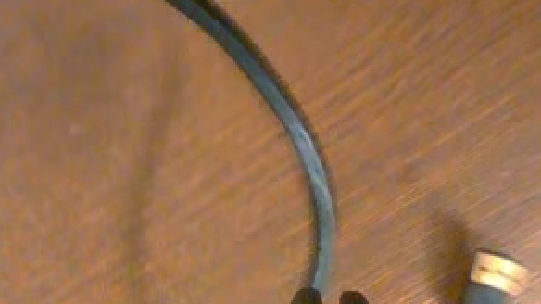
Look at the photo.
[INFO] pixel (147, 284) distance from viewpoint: 0.275 m
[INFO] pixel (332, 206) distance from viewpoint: 0.257 m
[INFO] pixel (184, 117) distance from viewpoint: 0.274 m
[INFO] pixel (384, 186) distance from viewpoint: 0.253 m
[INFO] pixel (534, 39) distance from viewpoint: 0.240 m
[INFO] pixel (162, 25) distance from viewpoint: 0.277 m
